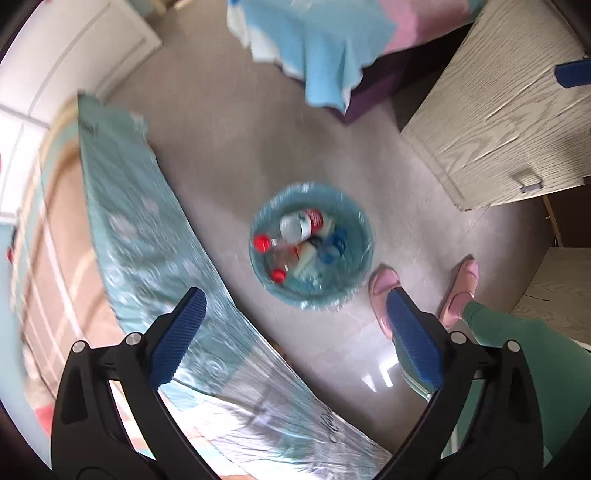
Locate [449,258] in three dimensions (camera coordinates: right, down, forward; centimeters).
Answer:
(53.4, 8.1, 66.2)

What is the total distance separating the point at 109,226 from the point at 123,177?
0.179 m

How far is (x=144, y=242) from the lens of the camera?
0.401 metres

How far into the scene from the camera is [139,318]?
0.290m

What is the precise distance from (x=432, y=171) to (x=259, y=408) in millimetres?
835

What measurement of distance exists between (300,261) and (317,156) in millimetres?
355

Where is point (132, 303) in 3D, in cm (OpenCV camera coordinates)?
(-27.0, 11.3, 29.4)

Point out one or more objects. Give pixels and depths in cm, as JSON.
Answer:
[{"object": "blue label", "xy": [334, 246], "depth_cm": 59.4}, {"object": "grey floor", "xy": [228, 155], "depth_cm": 73.2}, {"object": "teal floral sheet", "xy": [125, 228], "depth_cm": 36.7}, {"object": "round teal bin", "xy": [364, 236], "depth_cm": 44.8}]

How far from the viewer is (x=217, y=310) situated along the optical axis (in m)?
0.488

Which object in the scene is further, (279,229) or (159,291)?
(279,229)

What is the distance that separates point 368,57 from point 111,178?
0.608 meters

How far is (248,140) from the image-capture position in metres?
0.728

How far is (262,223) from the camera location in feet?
1.524

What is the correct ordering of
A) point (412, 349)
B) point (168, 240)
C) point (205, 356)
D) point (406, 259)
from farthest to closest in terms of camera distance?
point (406, 259)
point (168, 240)
point (205, 356)
point (412, 349)

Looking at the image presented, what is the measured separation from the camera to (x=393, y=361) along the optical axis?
2.189ft

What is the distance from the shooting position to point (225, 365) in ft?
1.232

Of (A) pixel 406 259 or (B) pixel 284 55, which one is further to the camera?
(A) pixel 406 259

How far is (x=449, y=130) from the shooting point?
0.444 meters
